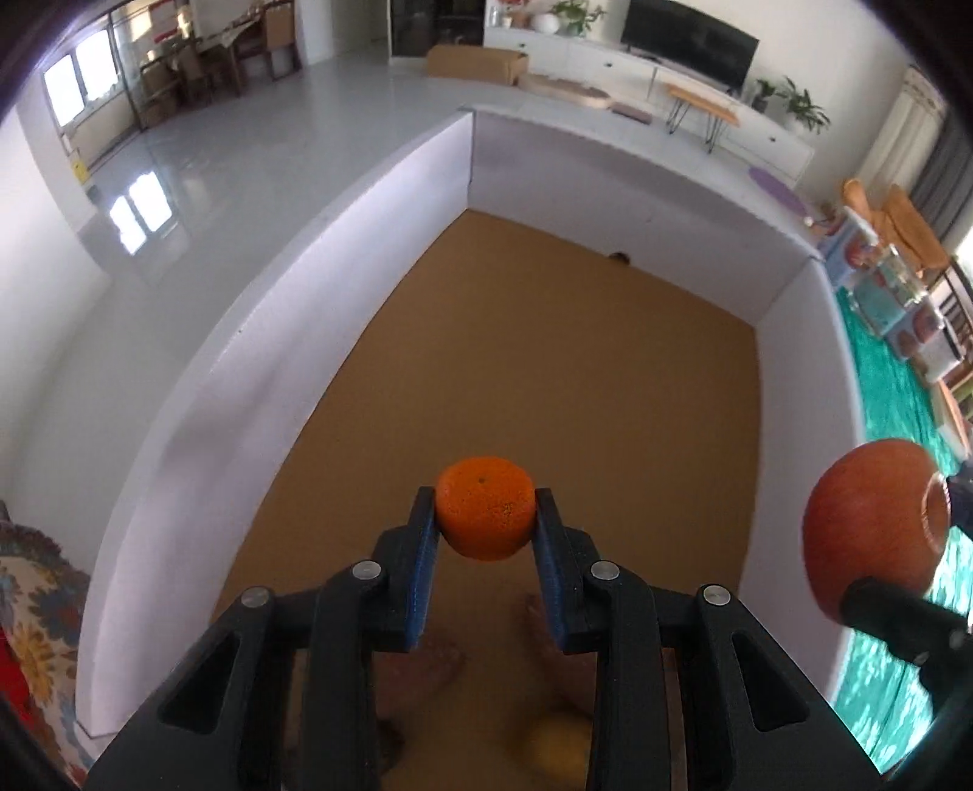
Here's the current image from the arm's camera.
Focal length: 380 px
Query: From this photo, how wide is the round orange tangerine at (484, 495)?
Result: 2.9 centimetres.
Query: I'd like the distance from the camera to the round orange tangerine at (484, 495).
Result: 10.5 centimetres.
